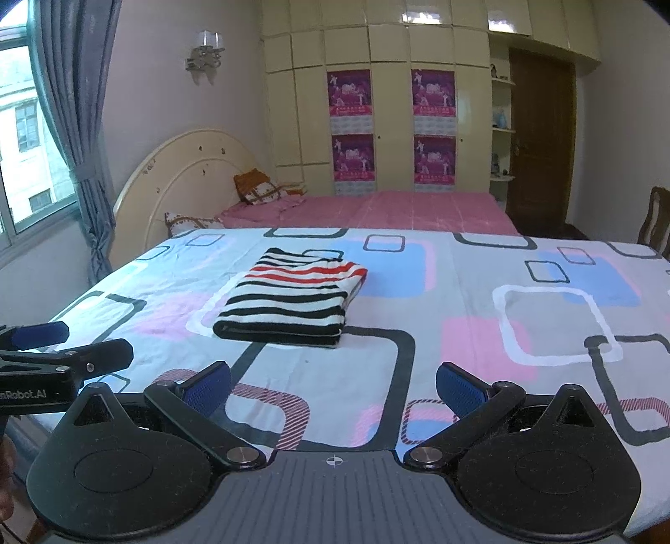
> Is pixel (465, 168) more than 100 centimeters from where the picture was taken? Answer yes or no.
Yes
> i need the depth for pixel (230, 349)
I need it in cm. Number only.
47
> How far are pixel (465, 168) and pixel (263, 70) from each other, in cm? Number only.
204
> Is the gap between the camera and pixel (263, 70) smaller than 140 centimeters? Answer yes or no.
No
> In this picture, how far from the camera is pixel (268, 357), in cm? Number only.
45
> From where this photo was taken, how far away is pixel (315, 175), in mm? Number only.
2783
